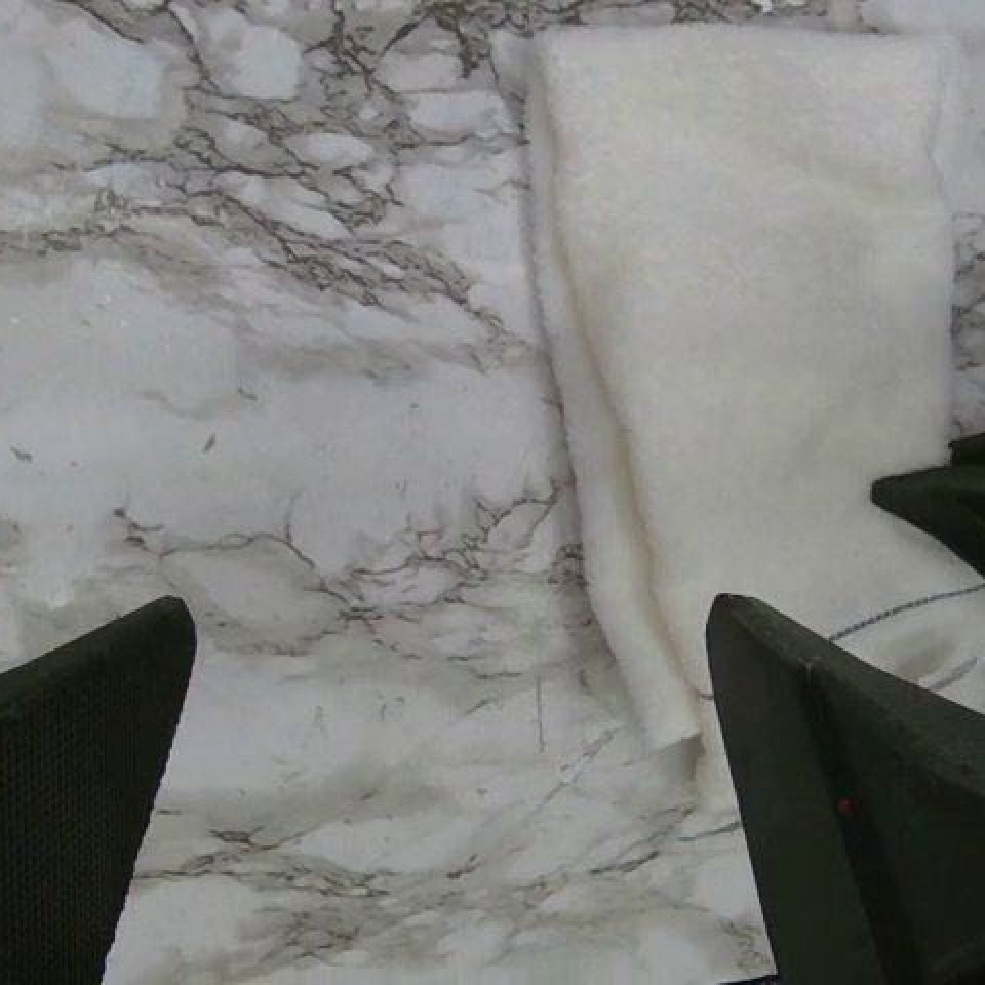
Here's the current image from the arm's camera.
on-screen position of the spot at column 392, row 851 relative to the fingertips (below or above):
Below.
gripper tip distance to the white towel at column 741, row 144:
0.224 m.
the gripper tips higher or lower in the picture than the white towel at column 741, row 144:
Lower.
